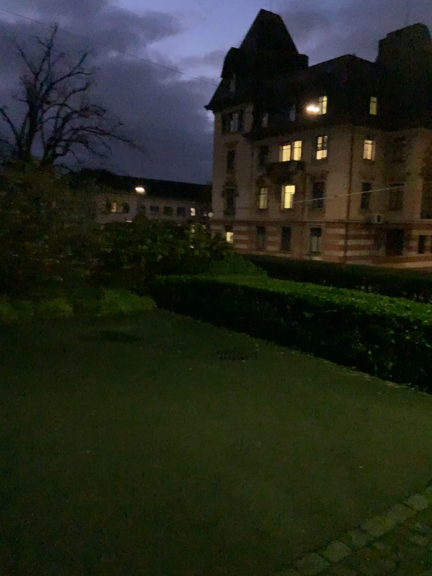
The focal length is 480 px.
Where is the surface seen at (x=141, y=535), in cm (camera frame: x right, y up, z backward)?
(-37, -128, -243)

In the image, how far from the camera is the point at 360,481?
3.05 m

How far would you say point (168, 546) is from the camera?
235cm

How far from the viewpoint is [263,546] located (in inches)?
94.1

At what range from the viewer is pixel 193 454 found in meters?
3.33

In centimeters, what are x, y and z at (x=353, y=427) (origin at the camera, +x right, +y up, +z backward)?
(113, -119, -391)

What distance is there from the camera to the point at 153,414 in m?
4.03

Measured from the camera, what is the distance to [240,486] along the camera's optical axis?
9.65 feet

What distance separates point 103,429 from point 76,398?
754 mm

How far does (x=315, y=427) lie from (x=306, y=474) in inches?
32.1

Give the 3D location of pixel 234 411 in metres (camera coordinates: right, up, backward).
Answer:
(0.16, -1.13, -4.18)

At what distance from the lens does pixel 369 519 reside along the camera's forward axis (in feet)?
8.66

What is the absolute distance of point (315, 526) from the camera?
8.41ft

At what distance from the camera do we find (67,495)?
2.76 m

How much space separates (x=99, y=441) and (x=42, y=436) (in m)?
0.42
